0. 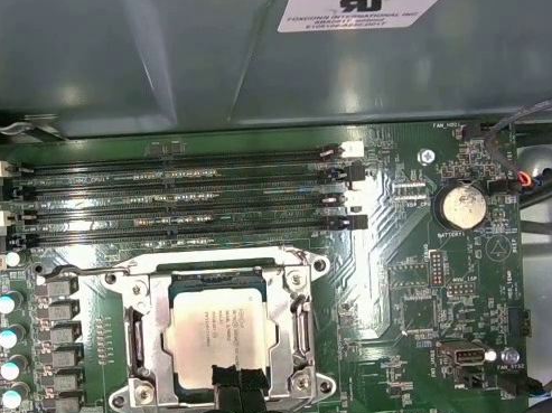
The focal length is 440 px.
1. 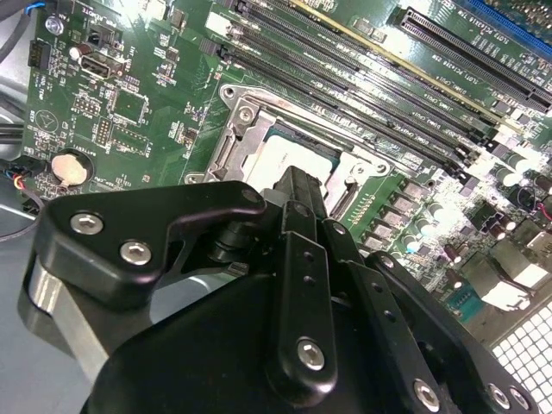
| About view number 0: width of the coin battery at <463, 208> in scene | 2.4 cm. |
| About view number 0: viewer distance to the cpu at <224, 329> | 19.5 cm. |
